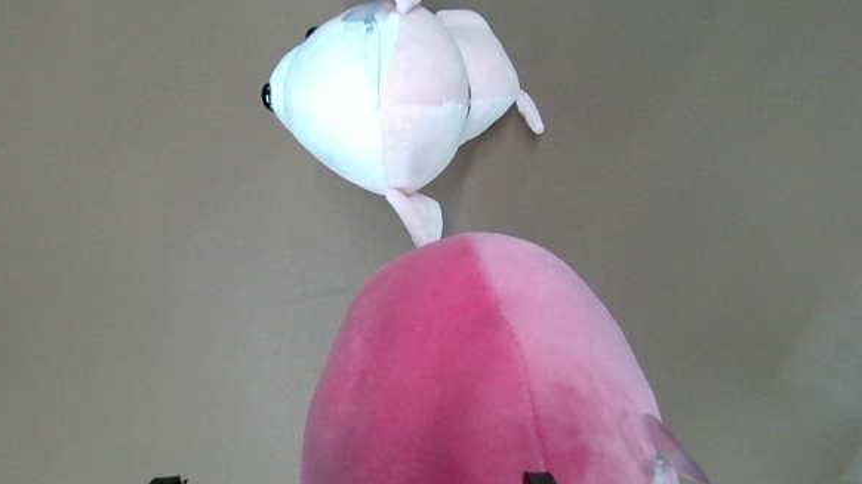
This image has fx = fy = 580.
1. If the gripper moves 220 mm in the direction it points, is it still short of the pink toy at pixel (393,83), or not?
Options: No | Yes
No
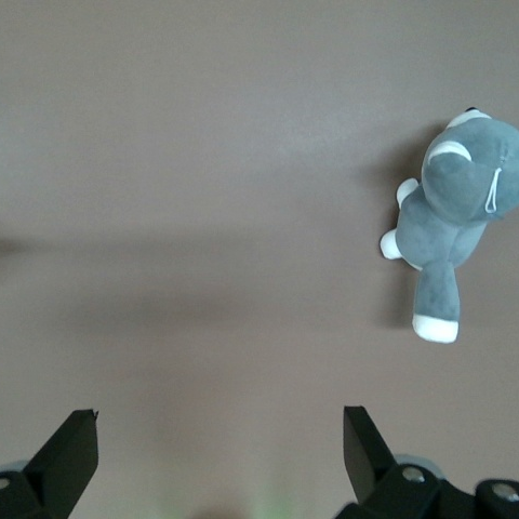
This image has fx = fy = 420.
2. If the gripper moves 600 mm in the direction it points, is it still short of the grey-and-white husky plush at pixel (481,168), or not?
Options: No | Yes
No
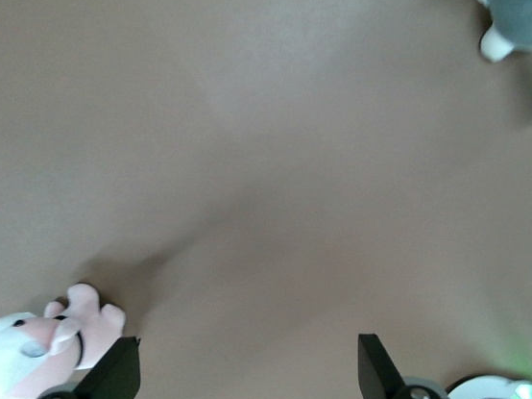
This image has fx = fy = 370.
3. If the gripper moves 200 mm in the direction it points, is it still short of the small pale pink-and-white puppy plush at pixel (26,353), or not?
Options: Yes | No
Yes
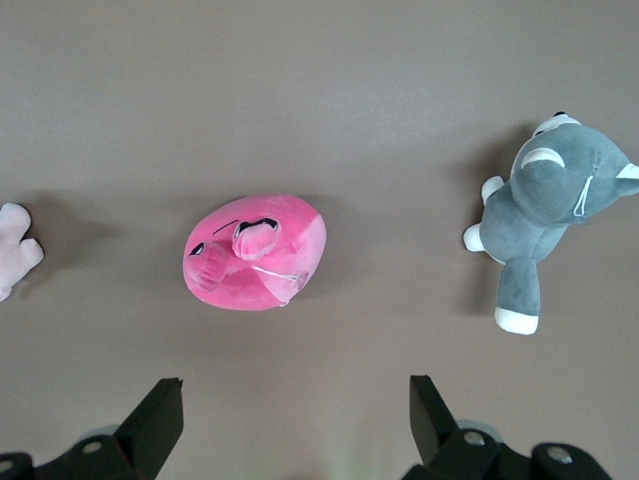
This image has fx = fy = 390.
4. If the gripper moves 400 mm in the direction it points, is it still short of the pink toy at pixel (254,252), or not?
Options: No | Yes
No
